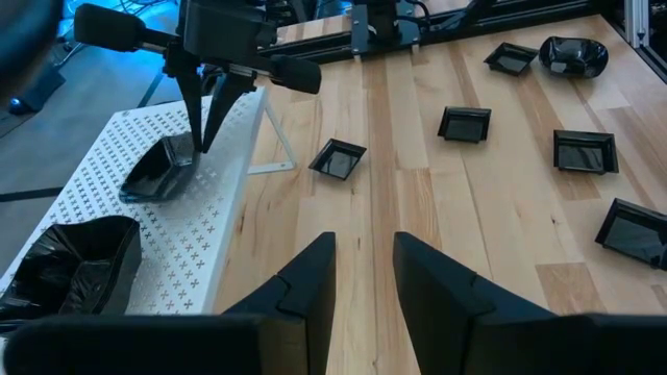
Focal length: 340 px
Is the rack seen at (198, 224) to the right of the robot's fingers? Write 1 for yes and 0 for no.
0
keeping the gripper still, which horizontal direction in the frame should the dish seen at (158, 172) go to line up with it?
right
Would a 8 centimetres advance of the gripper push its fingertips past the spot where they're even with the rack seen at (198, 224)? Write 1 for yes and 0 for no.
0
